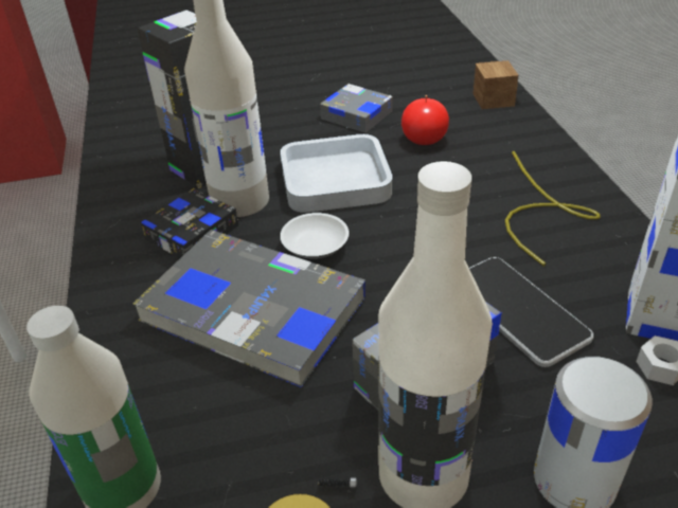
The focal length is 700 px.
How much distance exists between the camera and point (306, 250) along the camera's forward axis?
32.15 inches

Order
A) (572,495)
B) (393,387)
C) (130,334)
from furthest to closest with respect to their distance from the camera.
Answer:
(130,334) → (572,495) → (393,387)

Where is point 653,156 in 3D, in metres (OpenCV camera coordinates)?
(0.934, -0.291, 2.076)

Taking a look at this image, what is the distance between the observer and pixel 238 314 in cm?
70.9

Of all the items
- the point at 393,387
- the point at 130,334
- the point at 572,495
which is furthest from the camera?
the point at 130,334

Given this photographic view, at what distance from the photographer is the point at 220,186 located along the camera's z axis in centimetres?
85.1

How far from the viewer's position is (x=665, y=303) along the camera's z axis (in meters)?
0.664

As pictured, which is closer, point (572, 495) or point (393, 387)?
point (393, 387)

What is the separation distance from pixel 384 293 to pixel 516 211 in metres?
0.218

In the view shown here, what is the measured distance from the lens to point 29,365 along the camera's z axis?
1.538 meters

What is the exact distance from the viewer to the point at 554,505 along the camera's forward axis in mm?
559

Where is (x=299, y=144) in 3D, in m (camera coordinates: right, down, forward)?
(-0.055, -0.151, 0.957)

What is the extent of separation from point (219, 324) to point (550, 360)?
1.068ft

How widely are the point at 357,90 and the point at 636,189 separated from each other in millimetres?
1193

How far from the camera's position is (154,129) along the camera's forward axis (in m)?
1.054

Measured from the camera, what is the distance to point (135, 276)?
0.799m

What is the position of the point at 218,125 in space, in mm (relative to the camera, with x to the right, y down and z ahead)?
(-137, -147, 793)

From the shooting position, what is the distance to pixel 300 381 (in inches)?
26.21

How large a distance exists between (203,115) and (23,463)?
912mm

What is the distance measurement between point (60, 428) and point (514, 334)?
42.7 centimetres

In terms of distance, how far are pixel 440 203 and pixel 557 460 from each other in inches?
10.00

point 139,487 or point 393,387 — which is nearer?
point 393,387
